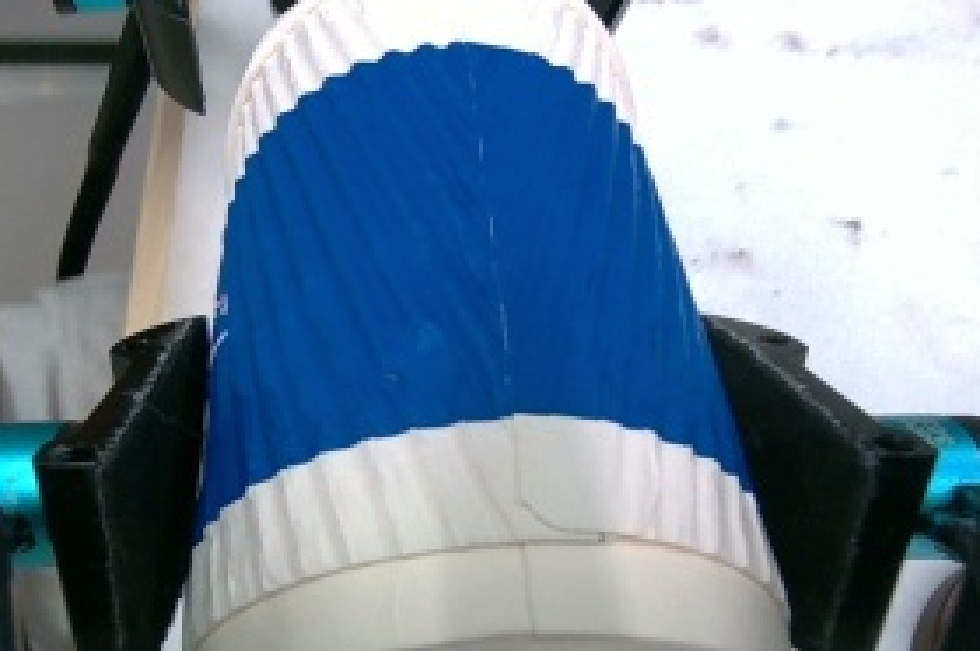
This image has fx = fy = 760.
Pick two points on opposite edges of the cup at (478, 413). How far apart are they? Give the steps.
True span ≈ 6.0 cm
Endpoints: (211, 413), (729, 413)
Apparent span = 729 - 211 = 518 px
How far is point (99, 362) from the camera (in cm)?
36.0
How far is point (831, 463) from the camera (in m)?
0.081
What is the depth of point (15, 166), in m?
1.174
